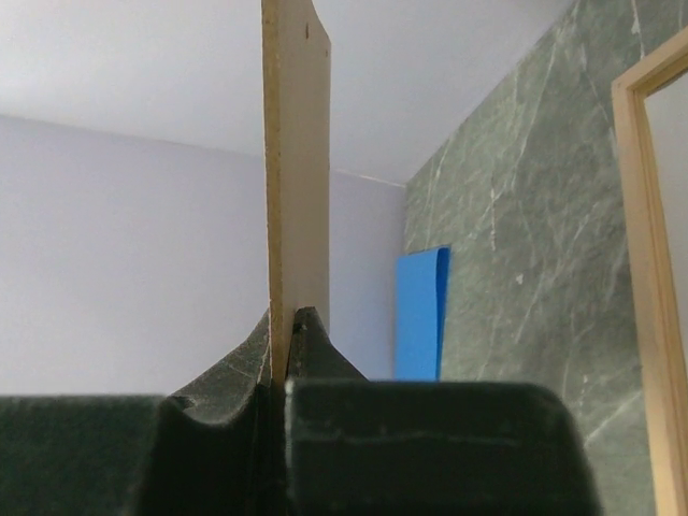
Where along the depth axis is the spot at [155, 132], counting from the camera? Its depth is about 31.1 inches.
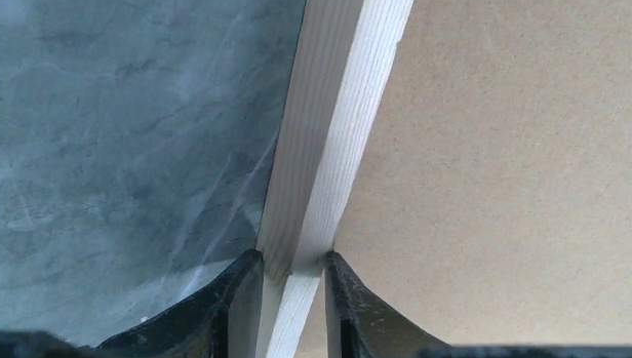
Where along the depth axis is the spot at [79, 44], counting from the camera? Its depth is about 3.4 inches.
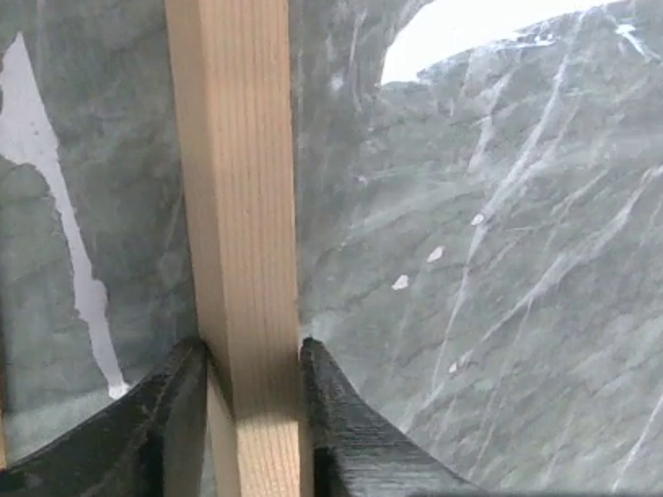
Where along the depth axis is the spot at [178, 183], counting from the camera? Its depth is about 5.2 inches.
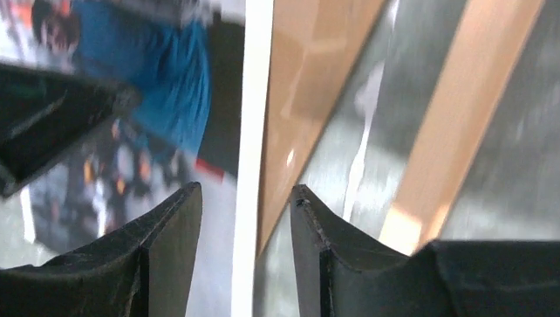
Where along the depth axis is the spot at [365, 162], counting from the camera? Its depth is about 7.0 inches.
